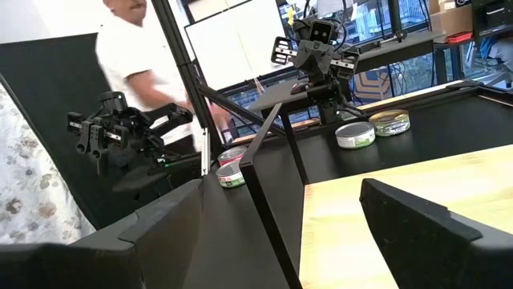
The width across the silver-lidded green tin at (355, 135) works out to 7.9cm.
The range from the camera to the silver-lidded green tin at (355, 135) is 56.0cm.
